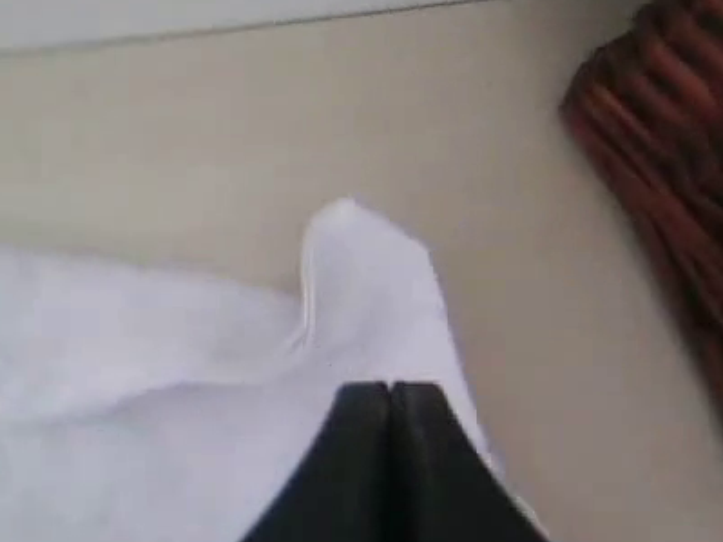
Please tell me the depth of the shirt at pixel [80, 414] as seen from the camera.
Answer: approximately 9.9 inches
camera to point [216, 330] distance pls
Answer: approximately 10.7 inches
Can you tell me which is farther away, point [559, 149] or point [120, 327]?
Answer: point [559, 149]
Can you tell how far point [448, 104] is from the camera?
Answer: approximately 12.8 inches
Would you say point [609, 251] lies more than 20 inches from where the camera is? Return a boolean.
Answer: false
Please give distance of point [448, 104] from the shirt at pixel [80, 414].
Answer: approximately 6.5 inches
